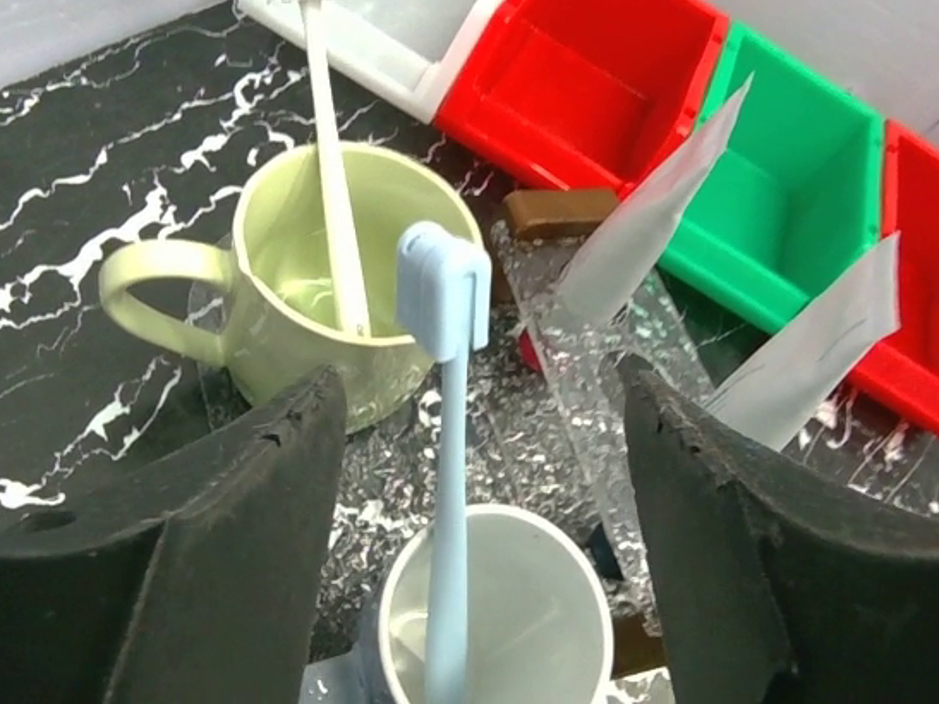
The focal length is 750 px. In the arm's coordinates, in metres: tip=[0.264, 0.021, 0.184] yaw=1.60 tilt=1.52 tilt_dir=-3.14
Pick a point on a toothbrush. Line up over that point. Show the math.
Toothbrush: pixel (445, 270)
Going straight down, the gripper lands at: (314, 599)
Offset right in the picture ~ -0.009 m (as if seen from straight overhead; perspective puts the point's pixel right of the landing spot)
Offset up in the picture ~ 0.026 m
Picture right, in the arm's axes = (cos(yaw), sin(yaw)) = (cos(1.60), sin(1.60)) = (-0.029, 1.000)
Picture up, in the arm's axes = (-sin(yaw), cos(yaw)) = (-1.000, -0.029)
Move = offset right * picture right + offset up * picture up = -0.009 * (-0.029, 1.000) + 0.026 * (-1.000, -0.029) = (-0.026, -0.010) m
New position = tip + move = (0.264, 0.021) + (-0.026, -0.010) = (0.238, 0.011) m
Distance to move = sqrt((-0.026)**2 + (-0.010)**2) = 0.028 m
Already lined up (within 0.02 m)? 0.028 >= 0.02, so no
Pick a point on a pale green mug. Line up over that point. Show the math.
Pale green mug: pixel (278, 342)
Going straight down, the gripper lands at: (314, 599)
Offset right in the picture ~ -0.035 m
Offset up in the picture ~ 0.059 m
Picture right, in the arm's axes = (cos(yaw), sin(yaw)) = (cos(1.60), sin(1.60)) = (-0.029, 1.000)
Picture up, in the arm's axes = (-sin(yaw), cos(yaw)) = (-1.000, -0.029)
Move = offset right * picture right + offset up * picture up = -0.035 * (-0.029, 1.000) + 0.059 * (-1.000, -0.029) = (-0.058, -0.037) m
New position = tip + move = (0.264, 0.021) + (-0.058, -0.037) = (0.206, -0.016) m
Distance to move = sqrt((-0.058)**2 + (-0.037)**2) = 0.069 m
Already lined up (within 0.02 m)? 0.069 >= 0.02, so no
